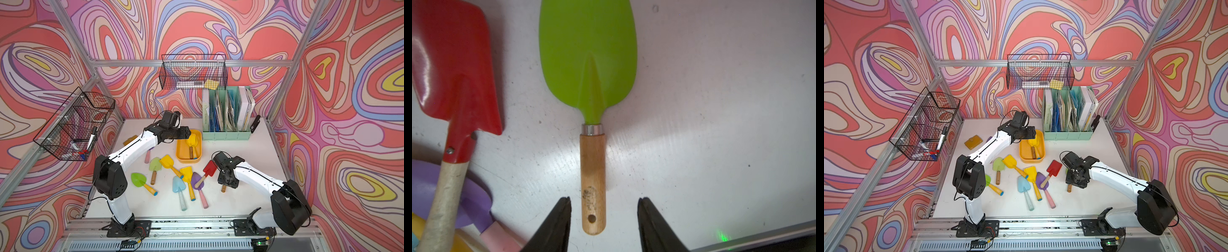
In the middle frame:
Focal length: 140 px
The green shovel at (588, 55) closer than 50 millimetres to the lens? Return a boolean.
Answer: false
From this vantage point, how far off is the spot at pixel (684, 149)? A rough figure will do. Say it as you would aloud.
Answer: one hundred thirty-six millimetres
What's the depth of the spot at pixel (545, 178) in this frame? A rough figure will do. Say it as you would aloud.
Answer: one hundred forty-six millimetres
